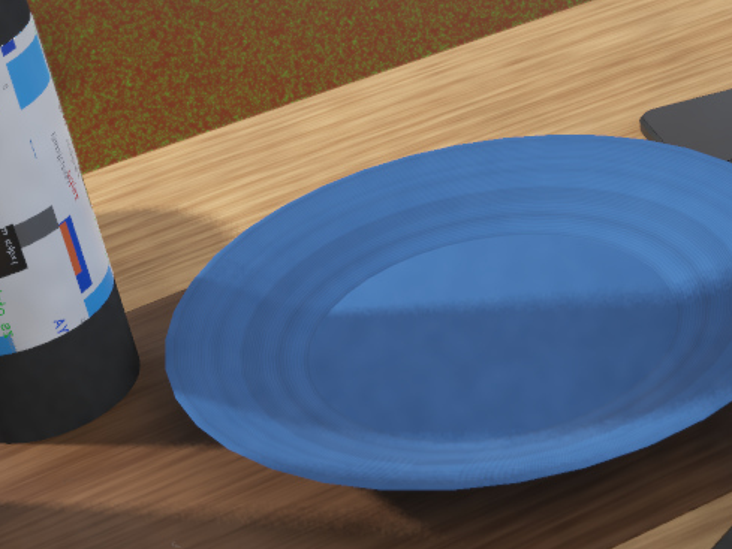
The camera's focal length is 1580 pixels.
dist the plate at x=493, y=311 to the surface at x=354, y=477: 0.128 metres
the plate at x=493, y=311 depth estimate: 0.610 metres
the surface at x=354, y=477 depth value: 0.505 metres
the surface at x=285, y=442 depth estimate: 0.540 metres
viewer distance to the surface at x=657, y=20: 0.836 metres
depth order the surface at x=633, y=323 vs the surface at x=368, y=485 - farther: the surface at x=633, y=323
